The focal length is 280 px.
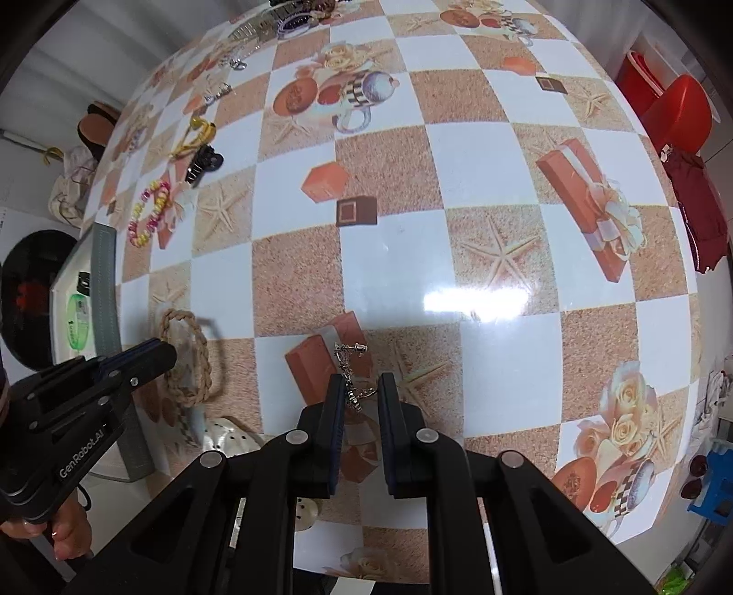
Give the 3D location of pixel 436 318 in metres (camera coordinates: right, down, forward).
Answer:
(0.042, 0.003, 0.148)

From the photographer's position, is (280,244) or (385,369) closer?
(385,369)

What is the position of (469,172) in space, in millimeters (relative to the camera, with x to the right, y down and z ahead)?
(67, -85, 147)

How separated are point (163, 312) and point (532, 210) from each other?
11.22 inches

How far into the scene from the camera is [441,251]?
0.150 metres

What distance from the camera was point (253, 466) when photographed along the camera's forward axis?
2.53 inches

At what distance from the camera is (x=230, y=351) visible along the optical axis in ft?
0.588

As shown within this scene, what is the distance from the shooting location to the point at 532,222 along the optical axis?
13.7 cm

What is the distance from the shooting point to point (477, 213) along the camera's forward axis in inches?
5.73

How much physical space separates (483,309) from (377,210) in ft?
0.273

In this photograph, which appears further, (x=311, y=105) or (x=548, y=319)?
(x=311, y=105)

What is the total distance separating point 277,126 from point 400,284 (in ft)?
0.538

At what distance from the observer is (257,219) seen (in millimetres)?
180

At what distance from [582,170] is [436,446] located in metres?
0.194

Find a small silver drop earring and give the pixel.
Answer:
(350, 373)

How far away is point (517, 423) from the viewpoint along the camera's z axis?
0.132 meters

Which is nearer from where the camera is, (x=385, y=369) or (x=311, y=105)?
(x=385, y=369)

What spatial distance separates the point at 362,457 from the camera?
153mm
